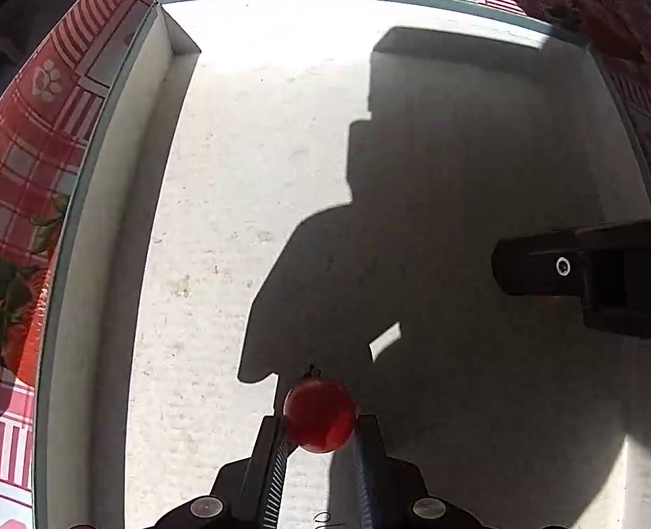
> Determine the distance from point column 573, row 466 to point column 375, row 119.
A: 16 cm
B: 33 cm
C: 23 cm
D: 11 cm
A
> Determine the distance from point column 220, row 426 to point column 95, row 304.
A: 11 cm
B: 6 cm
B
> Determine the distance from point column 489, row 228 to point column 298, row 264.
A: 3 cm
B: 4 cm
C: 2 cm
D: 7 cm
D
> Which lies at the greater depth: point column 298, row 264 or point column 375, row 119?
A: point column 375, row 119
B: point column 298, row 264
A
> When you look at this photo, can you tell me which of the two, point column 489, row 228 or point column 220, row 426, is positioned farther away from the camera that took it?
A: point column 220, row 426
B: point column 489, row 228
B
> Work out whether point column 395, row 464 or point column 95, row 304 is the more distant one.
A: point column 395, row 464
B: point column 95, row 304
B
